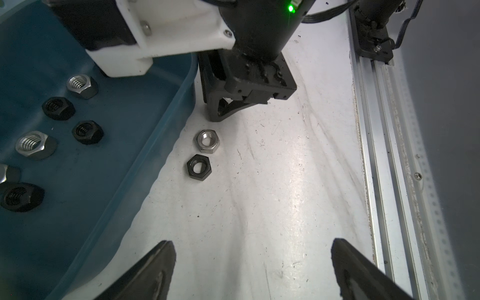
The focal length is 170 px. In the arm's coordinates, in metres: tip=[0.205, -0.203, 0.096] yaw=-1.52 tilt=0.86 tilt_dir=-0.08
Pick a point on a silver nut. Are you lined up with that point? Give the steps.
Silver nut: at (209, 148)
Spot straight below the gripper: (233, 235)
Gap right in the image ≈ -0.030 m
Gap up in the image ≈ 0.084 m
Image right, in the arm's axes = (cos(yaw), sin(yaw)) = (cos(-1.52), sin(-1.52)) = (0.051, -0.999)
Image up, in the arm's axes = (-sin(yaw), cos(yaw)) = (0.999, 0.051)
Move = gap right × image right + gap up × image up = -0.030 × (0.051, -0.999) + 0.084 × (0.999, 0.051) = (0.082, 0.034) m
Goal = tip + move = (0.205, -0.203) + (0.082, 0.034) = (0.287, -0.169) m
Distance to move = √(0.082² + 0.034²) = 0.089 m
Lined up (within 0.02 m)? 0.089 ≥ 0.02, so no
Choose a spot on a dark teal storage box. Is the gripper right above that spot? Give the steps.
Dark teal storage box: at (60, 240)
Spot straight below the gripper: (233, 235)
Gap right in the image ≈ -0.149 m
Gap up in the image ≈ -0.001 m
Image right, in the arm's axes = (cos(yaw), sin(yaw)) = (cos(-1.52), sin(-1.52)) = (0.051, -0.999)
Image up, in the arm's axes = (-sin(yaw), cos(yaw)) = (0.999, 0.051)
Move = gap right × image right + gap up × image up = -0.149 × (0.051, -0.999) + (-0.001) × (0.999, 0.051) = (-0.009, 0.149) m
Goal = tip + move = (0.205, -0.203) + (-0.009, 0.149) = (0.196, -0.054) m
Distance to move = √((-0.009)² + 0.149²) = 0.149 m
Lined up (within 0.02 m)? 0.149 ≥ 0.02, so no
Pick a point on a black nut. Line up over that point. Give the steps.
Black nut: at (199, 158)
Spot straight below the gripper: (233, 235)
Gap right in the image ≈ -0.039 m
Gap up in the image ≈ 0.071 m
Image right, in the arm's axes = (cos(yaw), sin(yaw)) = (cos(-1.52), sin(-1.52)) = (0.051, -0.999)
Image up, in the arm's axes = (-sin(yaw), cos(yaw)) = (0.999, 0.051)
Move = gap right × image right + gap up × image up = -0.039 × (0.051, -0.999) + 0.071 × (0.999, 0.051) = (0.069, 0.043) m
Goal = tip + move = (0.205, -0.203) + (0.069, 0.043) = (0.274, -0.160) m
Distance to move = √(0.069² + 0.043²) = 0.081 m
Lined up already (within 0.02 m)? 0.081 ≥ 0.02, so no
